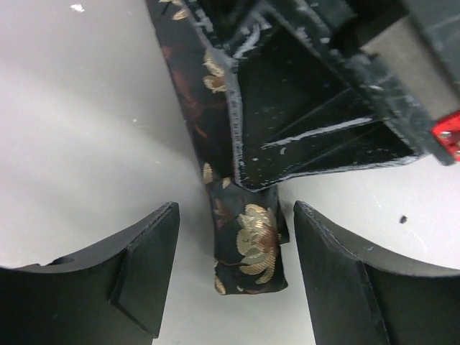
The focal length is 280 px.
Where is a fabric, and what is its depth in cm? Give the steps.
Location: (249, 223)
Endpoints: (197, 34), (259, 292)
Size in pixels = √((259 - 197)² + (292 - 34)²) = 265 px
Physical size ≈ 13.1 cm
Distance from the camera = focal length × physical size / size in pixels = 280 × 13.1 / 265 = 13.8 cm
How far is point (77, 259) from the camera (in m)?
0.076
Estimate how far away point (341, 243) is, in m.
0.090
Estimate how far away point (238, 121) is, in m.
0.093
